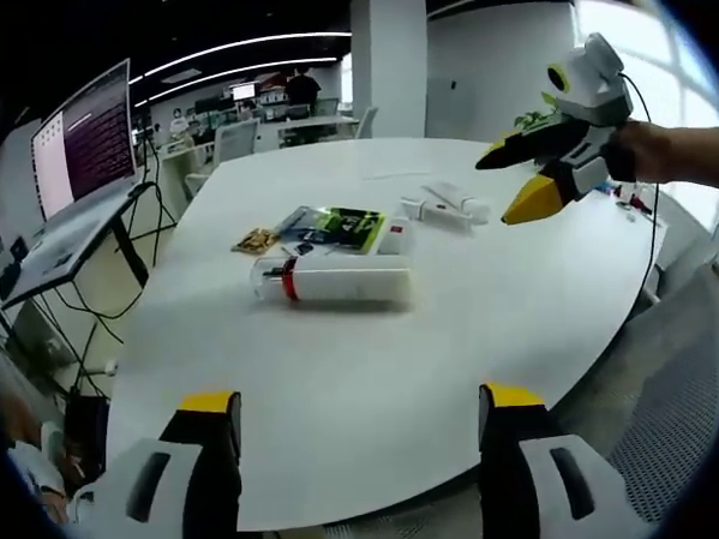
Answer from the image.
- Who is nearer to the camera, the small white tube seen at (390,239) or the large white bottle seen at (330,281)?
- Between the small white tube seen at (390,239) and the large white bottle seen at (330,281), the one that comes first in depth is the large white bottle.
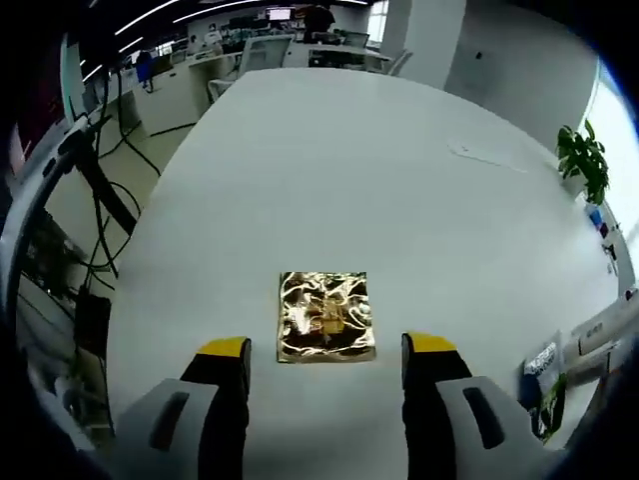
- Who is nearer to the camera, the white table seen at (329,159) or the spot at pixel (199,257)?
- Between the white table seen at (329,159) and the spot at pixel (199,257), the one that comes first in depth is the spot at pixel (199,257).
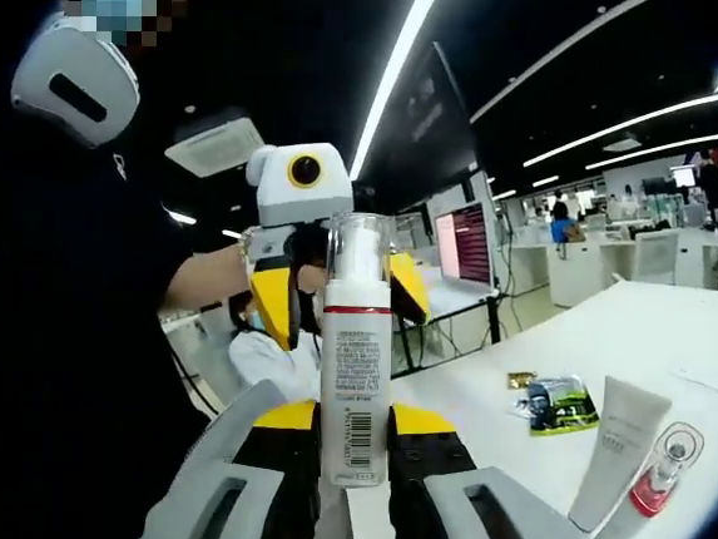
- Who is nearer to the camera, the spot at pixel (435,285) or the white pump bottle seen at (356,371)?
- Between the spot at pixel (435,285) and the white pump bottle seen at (356,371), the one that comes first in depth is the white pump bottle seen at (356,371).
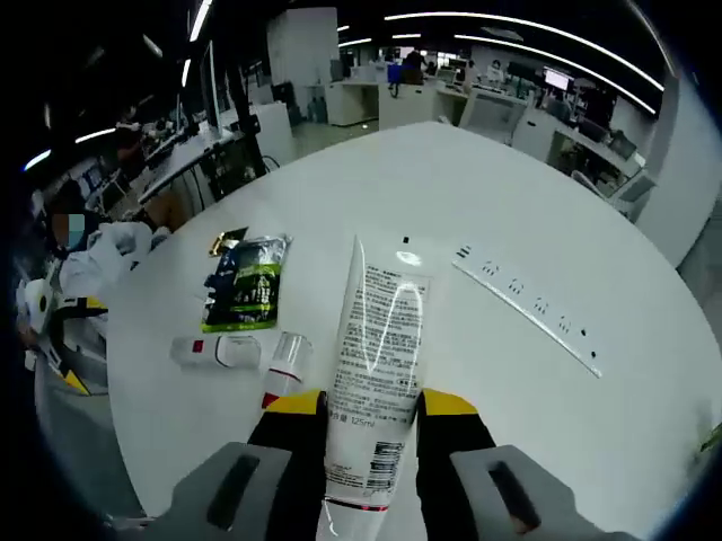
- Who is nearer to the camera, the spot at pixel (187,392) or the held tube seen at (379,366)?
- Between the spot at pixel (187,392) and the held tube seen at (379,366), the one that comes first in depth is the held tube seen at (379,366).
